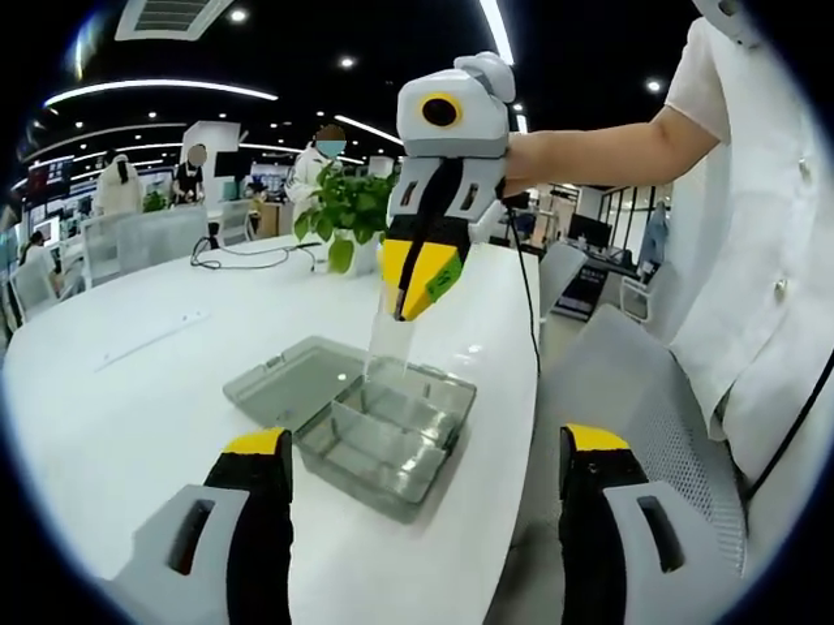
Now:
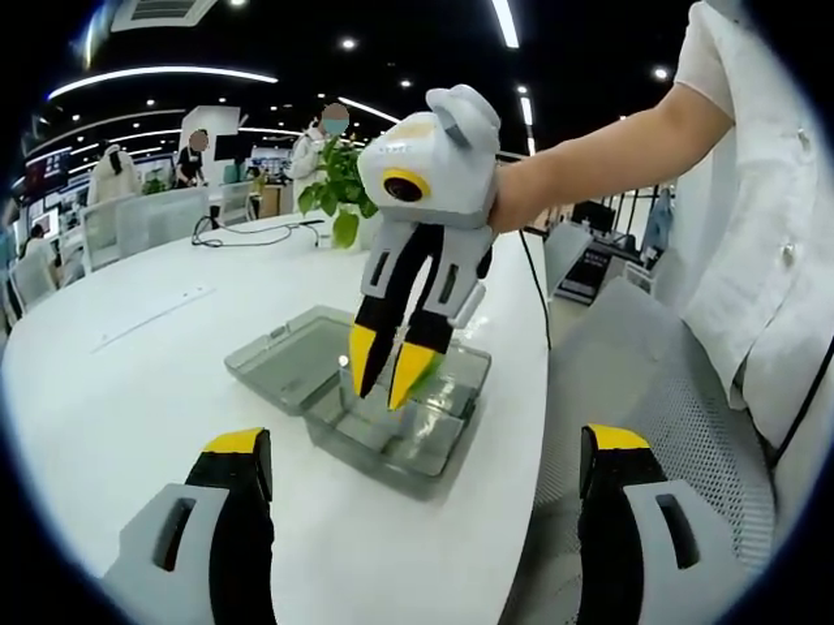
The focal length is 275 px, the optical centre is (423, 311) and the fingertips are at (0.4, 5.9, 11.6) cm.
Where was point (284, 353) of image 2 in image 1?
[279, 382]
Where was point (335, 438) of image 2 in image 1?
[326, 464]
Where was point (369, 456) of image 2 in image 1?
[357, 482]
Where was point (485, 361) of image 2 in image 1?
[470, 392]
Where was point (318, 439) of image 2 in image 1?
[310, 465]
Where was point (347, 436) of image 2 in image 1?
[336, 464]
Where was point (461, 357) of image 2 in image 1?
[448, 388]
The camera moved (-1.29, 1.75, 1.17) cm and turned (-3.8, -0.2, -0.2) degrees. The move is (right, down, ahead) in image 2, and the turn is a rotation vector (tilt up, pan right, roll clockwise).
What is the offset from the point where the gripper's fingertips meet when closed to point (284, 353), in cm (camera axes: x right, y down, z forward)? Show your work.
Match in image 1: (279, 382)
Lens distortion: too large to triangulate
Depth ≈ 26.5 cm
Right of the camera ≈ -14.8 cm
Down from the camera ≈ 4.5 cm
From the fingertips = (right, down, depth) − fingertips = (-14.8, 4.5, 26.5) − (0.4, 5.9, 11.6) = (-15.2, -1.4, 14.9) cm
Between the fingers? no
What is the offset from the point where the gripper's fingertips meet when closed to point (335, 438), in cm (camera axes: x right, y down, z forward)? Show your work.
Match in image 1: (326, 464)
Lens distortion: too large to triangulate
Depth ≈ 17.2 cm
Right of the camera ≈ -6.2 cm
Down from the camera ≈ 8.9 cm
From the fingertips = (right, down, depth) − fingertips = (-6.2, 8.9, 17.2) − (0.4, 5.9, 11.6) = (-6.6, 3.0, 5.6) cm
Between the fingers? no
